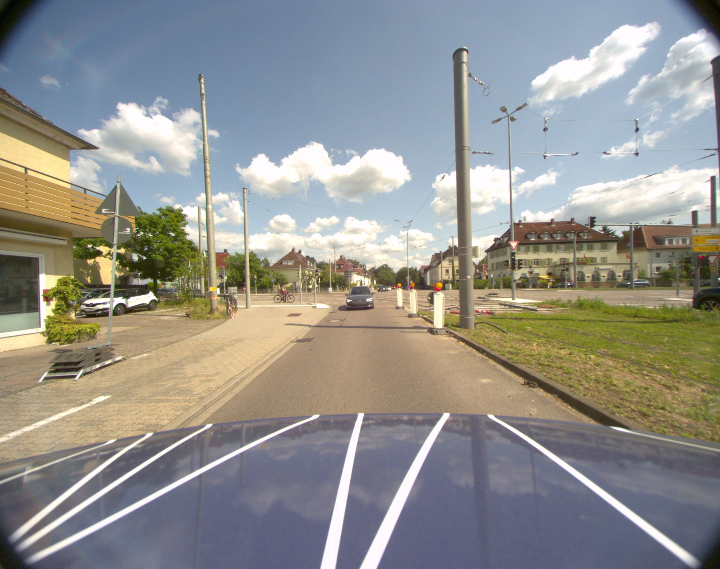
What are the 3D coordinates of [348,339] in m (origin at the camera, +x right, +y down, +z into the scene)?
(-0.41, 1.63, 7.88)

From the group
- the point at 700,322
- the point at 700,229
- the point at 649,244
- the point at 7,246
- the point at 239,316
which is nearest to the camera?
the point at 7,246

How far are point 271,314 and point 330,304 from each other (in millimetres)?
7022

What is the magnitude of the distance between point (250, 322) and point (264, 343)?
15.2ft

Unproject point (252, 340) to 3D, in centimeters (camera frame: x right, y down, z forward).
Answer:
(-348, 170, 810)

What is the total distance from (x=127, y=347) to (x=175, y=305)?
573 inches

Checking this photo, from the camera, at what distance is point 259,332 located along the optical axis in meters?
9.52

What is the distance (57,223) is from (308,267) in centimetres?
5616

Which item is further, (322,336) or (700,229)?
(700,229)

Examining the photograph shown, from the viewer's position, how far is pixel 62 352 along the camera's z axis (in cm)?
689

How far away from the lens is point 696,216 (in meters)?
17.9

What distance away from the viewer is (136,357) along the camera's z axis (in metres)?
6.27

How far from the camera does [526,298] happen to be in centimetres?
2128

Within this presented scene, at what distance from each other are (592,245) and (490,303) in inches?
2290

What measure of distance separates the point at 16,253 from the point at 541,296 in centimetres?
3119

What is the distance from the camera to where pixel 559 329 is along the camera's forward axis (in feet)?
27.8

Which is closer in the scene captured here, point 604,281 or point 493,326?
point 493,326

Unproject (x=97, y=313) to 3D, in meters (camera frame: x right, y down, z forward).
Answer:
(-15.07, 1.51, 14.44)

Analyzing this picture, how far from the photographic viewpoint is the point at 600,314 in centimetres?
1132

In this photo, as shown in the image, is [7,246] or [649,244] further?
[649,244]

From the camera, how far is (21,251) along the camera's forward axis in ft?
22.5

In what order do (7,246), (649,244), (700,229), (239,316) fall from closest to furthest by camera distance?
(7,246) → (239,316) → (700,229) → (649,244)

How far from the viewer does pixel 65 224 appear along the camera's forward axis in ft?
22.9
